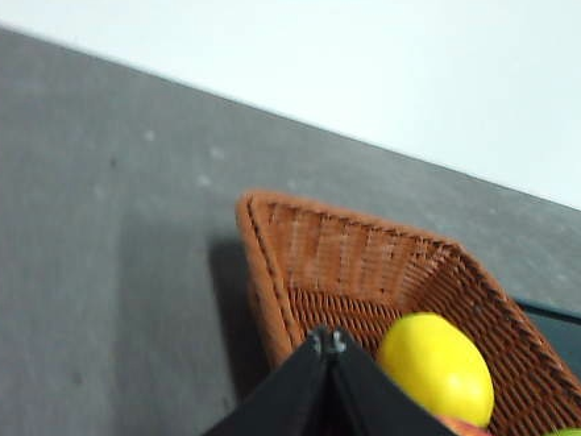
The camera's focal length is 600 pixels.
### How far is the basket @ (x=345, y=265) from where the picture was taken, in centimetres? Number only.
43.0

### i need the depth for the surface at (x=100, y=174)
Answer in centimetres. Number only.
46.5

### Can you see whether the yellow lemon @ (x=432, y=365) or the surface at (x=301, y=9) is farther from the camera?
surface at (x=301, y=9)

### How much distance lies between the yellow lemon @ (x=432, y=365) and the surface at (x=415, y=216), point to point, in centimetres? Number only.
36.2

### Can you tell how far the surface at (x=415, y=216) is from the camera, in centimetres? Number only.
65.5

### Would you say the surface at (x=560, y=28) sits under 58 centimeters away from the camera? (Y/N)
N

